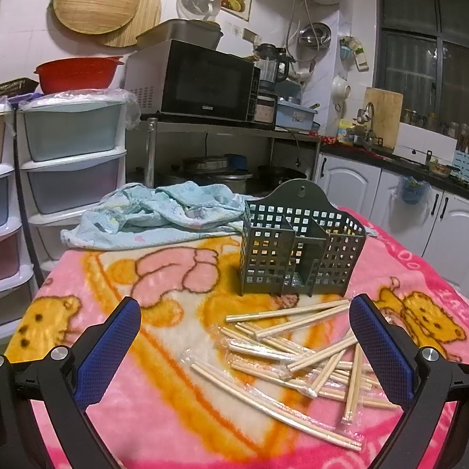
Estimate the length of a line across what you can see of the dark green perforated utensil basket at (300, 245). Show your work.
Actual size ≈ 17.5 cm
Edges: (301, 293), (304, 179)
Size in pixels = sqrt((304 - 301)^2 + (293 - 179)^2) = 114 px
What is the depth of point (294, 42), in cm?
151.7
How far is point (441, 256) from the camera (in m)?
1.182
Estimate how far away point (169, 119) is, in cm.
76.3
